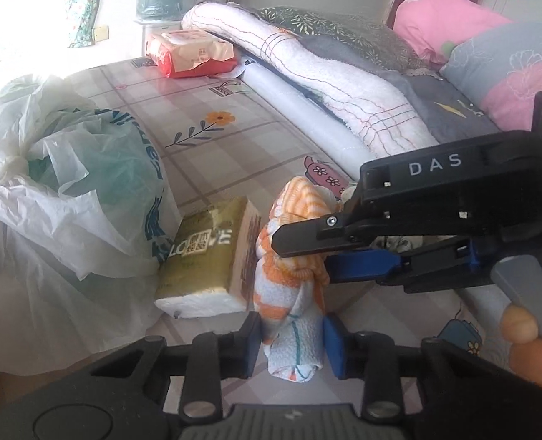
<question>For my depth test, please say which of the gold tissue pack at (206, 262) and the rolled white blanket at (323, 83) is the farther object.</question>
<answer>rolled white blanket</answer>
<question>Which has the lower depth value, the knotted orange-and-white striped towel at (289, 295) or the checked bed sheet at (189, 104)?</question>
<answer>knotted orange-and-white striped towel</answer>
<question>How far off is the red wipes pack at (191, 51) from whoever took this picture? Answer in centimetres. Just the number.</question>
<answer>41.7</answer>
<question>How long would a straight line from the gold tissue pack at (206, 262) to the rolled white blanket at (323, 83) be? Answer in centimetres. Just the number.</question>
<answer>30.9</answer>
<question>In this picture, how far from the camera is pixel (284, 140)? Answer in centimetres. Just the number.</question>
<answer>34.2</answer>
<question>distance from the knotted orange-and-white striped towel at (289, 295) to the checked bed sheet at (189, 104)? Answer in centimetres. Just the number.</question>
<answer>32.5</answer>
